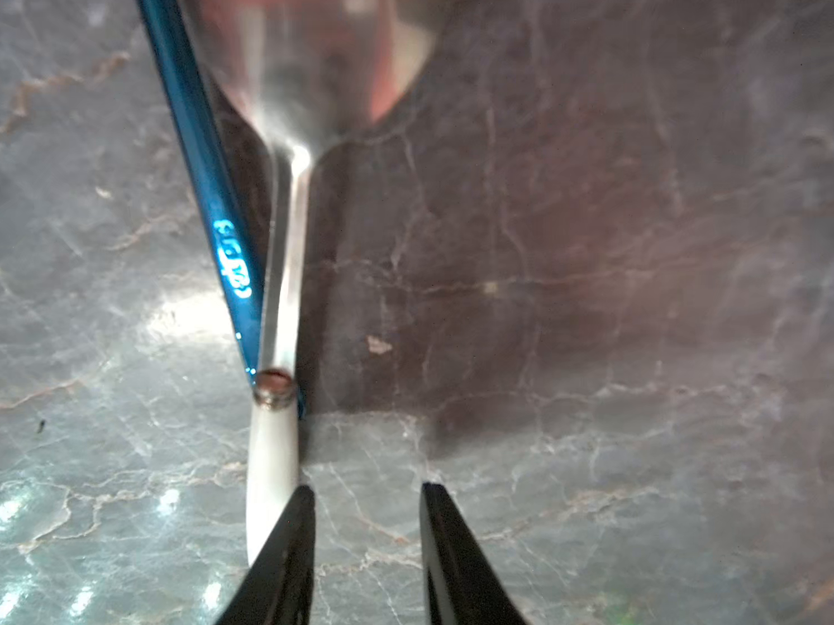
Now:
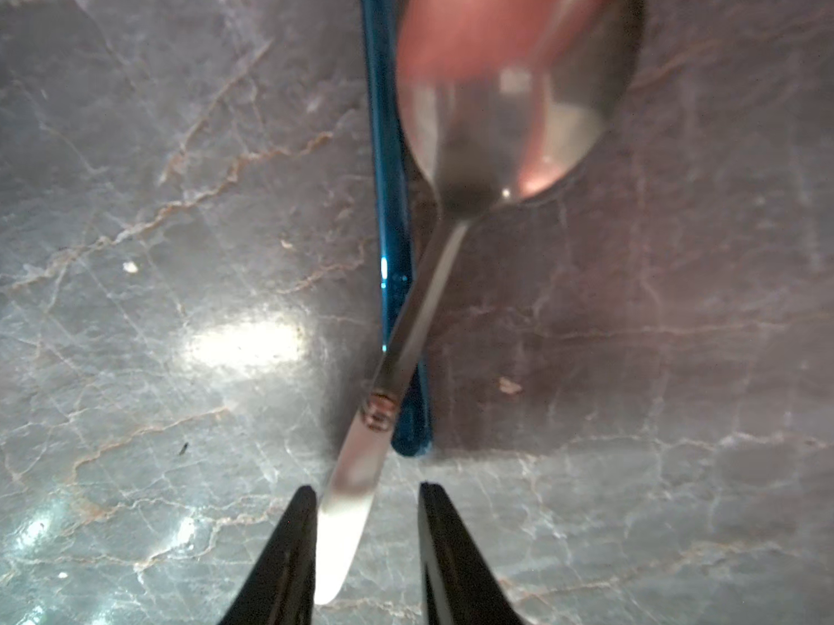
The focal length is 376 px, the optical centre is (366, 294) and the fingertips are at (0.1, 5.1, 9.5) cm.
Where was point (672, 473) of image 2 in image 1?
[552, 427]
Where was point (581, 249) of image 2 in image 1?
[434, 192]
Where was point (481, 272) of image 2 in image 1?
[330, 221]
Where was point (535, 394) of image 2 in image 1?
[406, 352]
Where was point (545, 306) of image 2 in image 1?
[403, 257]
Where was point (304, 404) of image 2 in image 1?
[163, 373]
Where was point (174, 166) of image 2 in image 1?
out of view
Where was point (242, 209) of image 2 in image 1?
[41, 150]
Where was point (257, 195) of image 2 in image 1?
[55, 132]
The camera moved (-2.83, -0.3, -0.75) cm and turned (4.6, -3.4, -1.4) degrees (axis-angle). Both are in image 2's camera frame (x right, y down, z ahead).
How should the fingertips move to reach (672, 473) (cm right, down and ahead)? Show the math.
Match in image 1: (552, 427)
Lens distortion: small
Corrected for the turn = (552, 427) rotated by (-4.6, 3.4, 1.4) degrees = (584, 472)
Shift in x = 584 − 672 = -88 px
Pixels from centre = 584 − 366 = 218 px
Depth = (focal length × move right − pixels from centre × move ahead) ÷ shift = (376 × (-2.83) − 218 × (-0.75)) ÷ (-88) = (-1064.08 − (-163.5)) ÷ (-88) = -900.58 ÷ (-88) = 10.2 cm
Right of the camera ≈ 8.3 cm
Down from the camera ≈ 4.5 cm
Offset = (right, down, depth) − fingertips = (8.3, 4.5, 10.2) − (0.1, 5.1, 9.5) = (8.2, -0.6, 0.7) cm
Between the fingers? no
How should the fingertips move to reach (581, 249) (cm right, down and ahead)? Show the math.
Match in image 1: (434, 192)
Lens distortion: small
Corrected for the turn = (434, 192) rotated by (-4.6, 3.4, 1.4) degrees = (458, 225)
Shift in x = 458 − 581 = -123 px
Pixels from centre = 458 − 366 = 92 px
Depth = (focal length × move right − pixels from centre × move ahead) ÷ shift = (376 × (-2.83) − 92 × (-0.75)) ÷ (-123) = (-1064.08 − (-69)) ÷ (-123) = -995.08 ÷ (-123) = 8.1 cm
Right of the camera = (x − centre x) × depth ÷ focal length = (581 − 366) × 8.1 ÷ 376 = 4.6 cm
Down from the camera = (y − centre y) × depth ÷ focal length = (249 − 294) × 8.1 ÷ 376 = -1.0 cm
Offset = (right, down, depth) − fingertips = (4.6, -1.0, 8.1) − (0.1, 5.1, 9.5) = (4.5, -6.1, -1.4) cm
Between the fingers? no
